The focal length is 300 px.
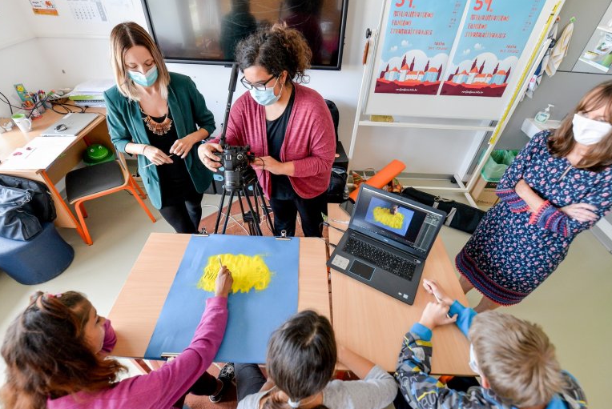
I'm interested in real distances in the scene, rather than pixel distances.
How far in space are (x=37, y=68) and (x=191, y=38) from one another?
4.49 feet

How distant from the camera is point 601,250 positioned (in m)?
2.51

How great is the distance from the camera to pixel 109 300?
201 cm

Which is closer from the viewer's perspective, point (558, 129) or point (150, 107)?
point (558, 129)

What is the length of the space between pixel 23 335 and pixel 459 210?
9.21ft

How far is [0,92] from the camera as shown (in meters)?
2.25

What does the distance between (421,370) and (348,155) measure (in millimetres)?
2203

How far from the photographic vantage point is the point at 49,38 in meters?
2.52

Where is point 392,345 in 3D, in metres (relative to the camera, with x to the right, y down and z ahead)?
(0.31, 0.50, 1.07)

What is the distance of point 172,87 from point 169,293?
0.97 meters

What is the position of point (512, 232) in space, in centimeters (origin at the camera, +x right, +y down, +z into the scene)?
(97, 13, 143)

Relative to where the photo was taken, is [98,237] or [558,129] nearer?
[558,129]

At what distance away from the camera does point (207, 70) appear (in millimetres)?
2620

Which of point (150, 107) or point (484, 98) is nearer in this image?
point (150, 107)

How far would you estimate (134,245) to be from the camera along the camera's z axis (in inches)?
94.6

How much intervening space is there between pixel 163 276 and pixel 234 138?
69 cm

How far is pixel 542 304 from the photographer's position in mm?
2098

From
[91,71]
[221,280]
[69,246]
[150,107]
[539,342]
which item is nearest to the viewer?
[539,342]

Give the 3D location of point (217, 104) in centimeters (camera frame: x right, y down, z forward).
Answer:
(-82, -92, 282)

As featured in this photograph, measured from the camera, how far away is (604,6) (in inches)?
85.2

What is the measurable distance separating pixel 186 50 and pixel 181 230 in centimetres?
148

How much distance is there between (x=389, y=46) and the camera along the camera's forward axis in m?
2.19

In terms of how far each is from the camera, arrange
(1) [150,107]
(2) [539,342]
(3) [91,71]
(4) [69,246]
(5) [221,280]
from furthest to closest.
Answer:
(3) [91,71] > (4) [69,246] > (1) [150,107] > (5) [221,280] > (2) [539,342]
